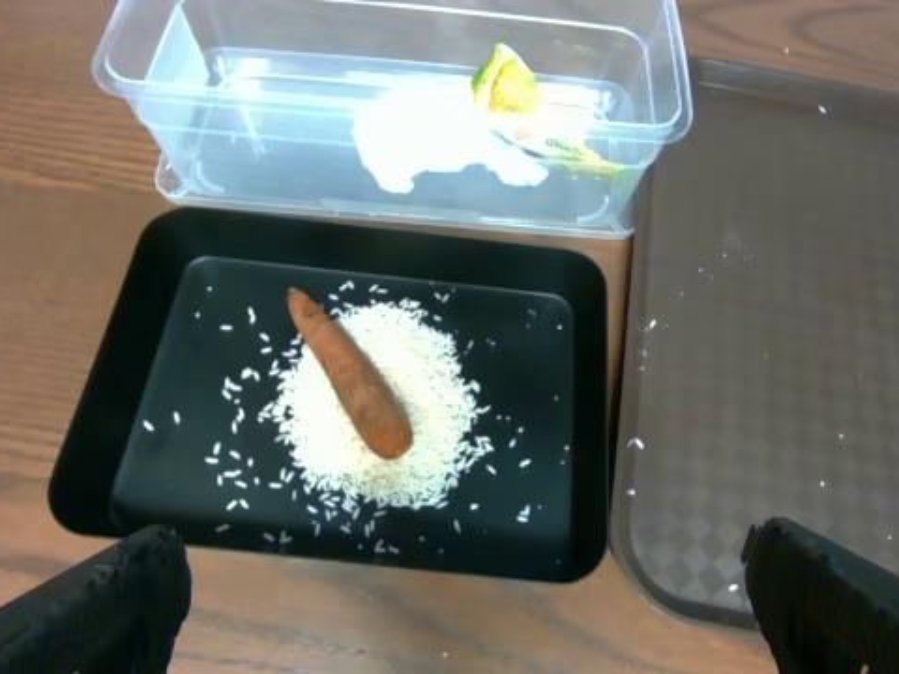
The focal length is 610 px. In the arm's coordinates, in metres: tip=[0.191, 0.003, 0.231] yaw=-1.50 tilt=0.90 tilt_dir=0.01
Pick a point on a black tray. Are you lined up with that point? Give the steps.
Black tray: pixel (220, 263)
Where the gripper would land if lowered vertically: (423, 601)
Error right in the image ≈ -0.135 m
Error up in the image ≈ 0.196 m
Image right, in the arm's axes = (cos(yaw), sin(yaw)) = (cos(-1.50), sin(-1.50)) = (0.071, -0.997)
Image up, in the arm's axes = (-sin(yaw), cos(yaw)) = (0.997, 0.071)
Move = error right * image right + error up * image up = -0.135 * (0.071, -0.997) + 0.196 * (0.997, 0.071) = (0.186, 0.149) m
New position = tip + move = (0.191, 0.003) + (0.186, 0.149) = (0.377, 0.152) m
Distance to move = sqrt(0.186^2 + 0.149^2) = 0.238 m
Lined up (within 0.02 m)? 0.238 >= 0.02, so no
